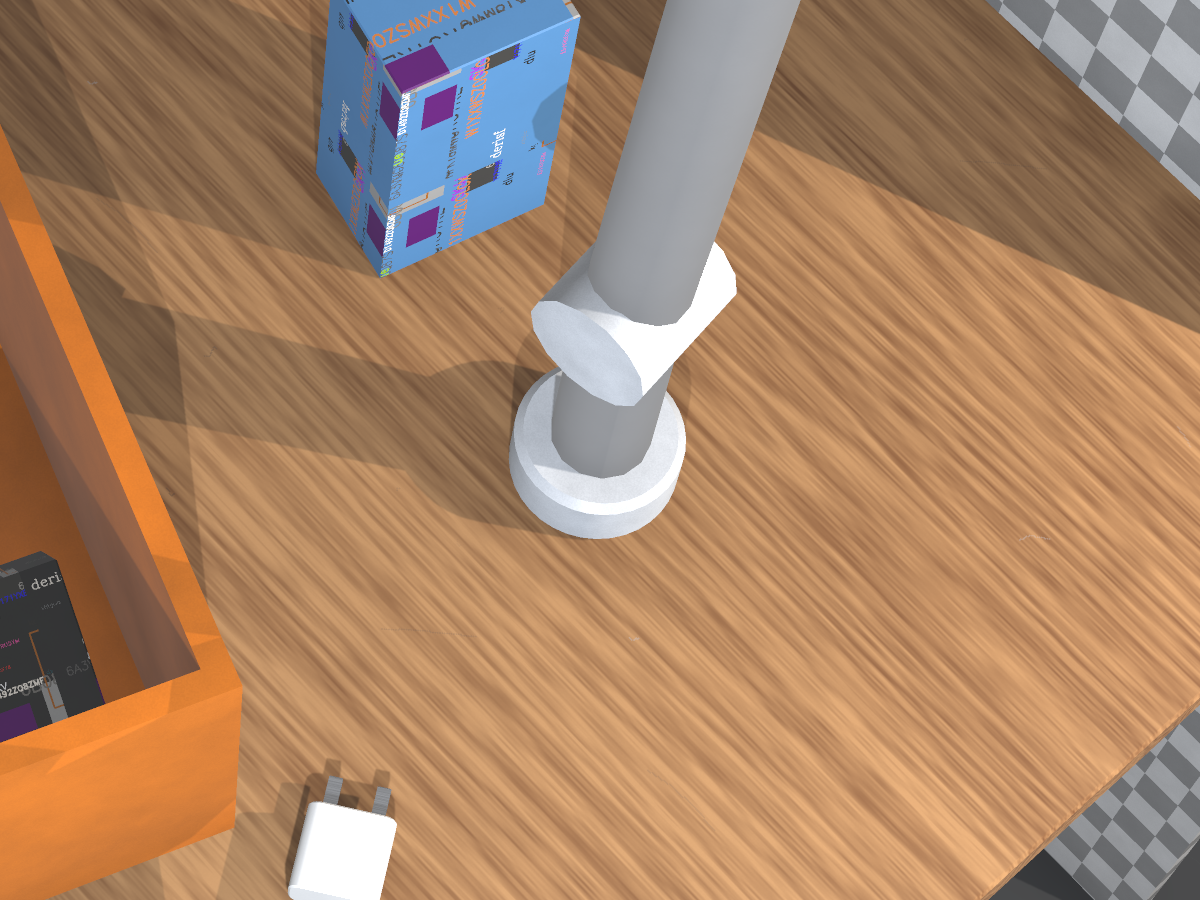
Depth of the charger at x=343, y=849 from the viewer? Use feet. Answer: 5.2 feet
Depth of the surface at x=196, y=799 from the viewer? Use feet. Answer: 5.1 feet
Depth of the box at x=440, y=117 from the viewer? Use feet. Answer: 5.3 feet
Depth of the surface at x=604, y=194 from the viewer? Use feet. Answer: 5.8 feet
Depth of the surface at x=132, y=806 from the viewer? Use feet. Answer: 5.0 feet
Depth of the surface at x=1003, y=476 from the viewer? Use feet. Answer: 5.7 feet
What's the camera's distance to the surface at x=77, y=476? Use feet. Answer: 5.3 feet
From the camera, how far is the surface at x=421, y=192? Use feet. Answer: 5.5 feet
